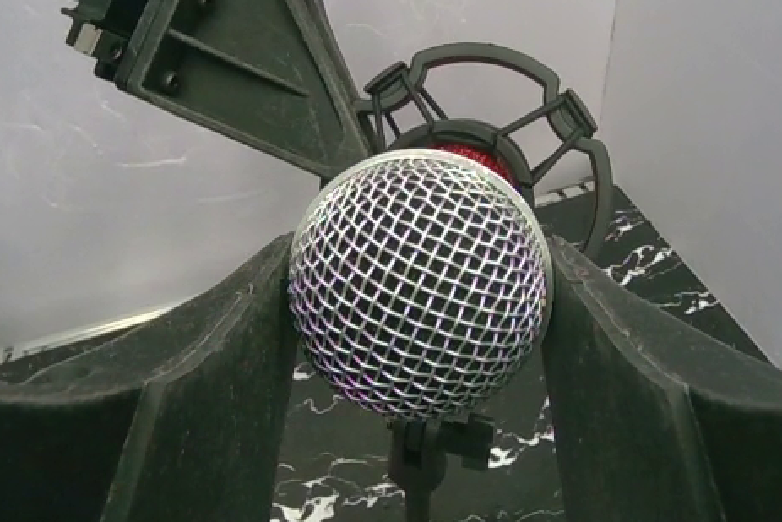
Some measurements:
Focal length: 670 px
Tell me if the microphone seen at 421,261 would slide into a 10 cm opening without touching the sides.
Yes
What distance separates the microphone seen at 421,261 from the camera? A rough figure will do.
Depth: 4 in.
